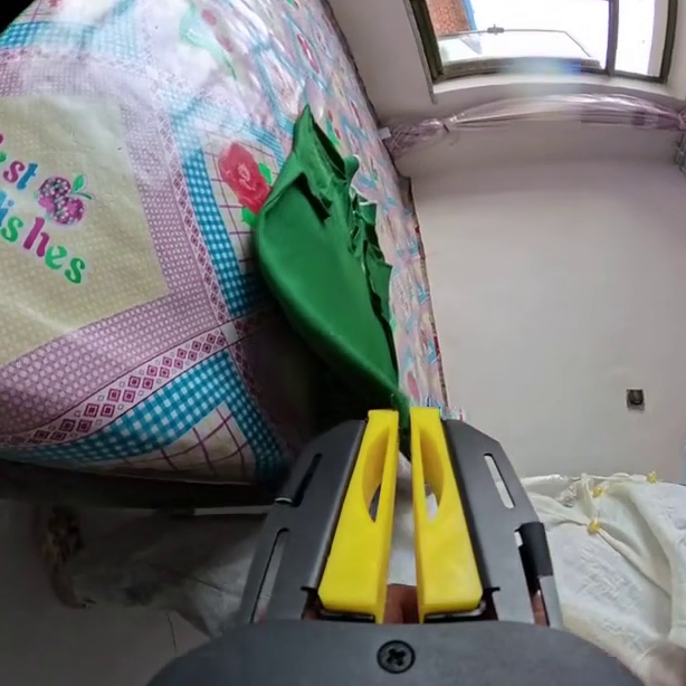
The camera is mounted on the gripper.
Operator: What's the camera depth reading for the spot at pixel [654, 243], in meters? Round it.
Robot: Depth: 1.5 m.
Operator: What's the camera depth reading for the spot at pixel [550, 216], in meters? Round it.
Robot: Depth: 1.9 m.
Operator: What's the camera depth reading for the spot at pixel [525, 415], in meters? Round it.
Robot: Depth: 1.6 m.
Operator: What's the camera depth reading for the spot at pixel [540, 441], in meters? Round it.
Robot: Depth: 1.5 m.
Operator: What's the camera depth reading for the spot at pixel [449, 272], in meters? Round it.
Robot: Depth: 2.1 m.
